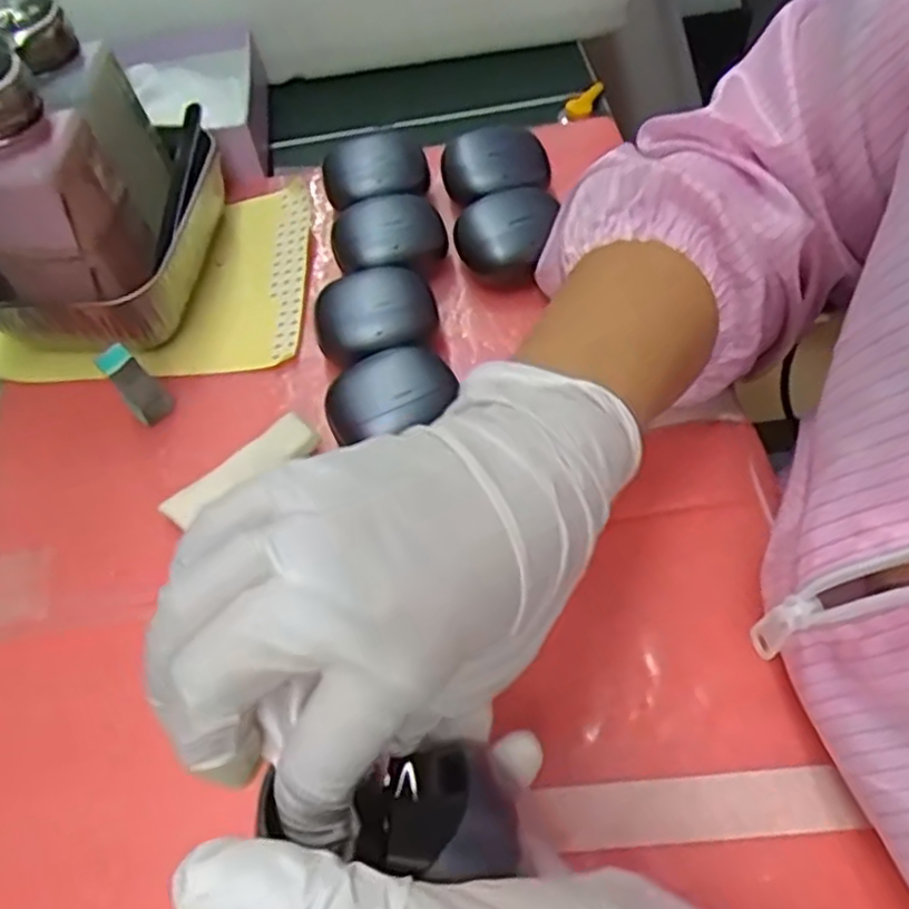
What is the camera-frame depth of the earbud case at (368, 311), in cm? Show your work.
Edges: (315, 330), (432, 294)
Actual span across the view ≈ 5.8 cm
Span in the image = √((432 - 315)² + (330 - 294)²) = 122 px
Focal length ≈ 760 px
Depth = focal length × actual span / span in the image = 760 × 5.8 / 122 = 36.1 cm
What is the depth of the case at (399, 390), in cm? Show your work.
Edges: (325, 414), (455, 376)
Actual span across the view ≈ 5.9 cm
Span in the image = √((455 - 325)² + (414 - 376)²) = 135 px
Depth = focal length × actual span / span in the image = 760 × 5.9 / 135 = 33.2 cm
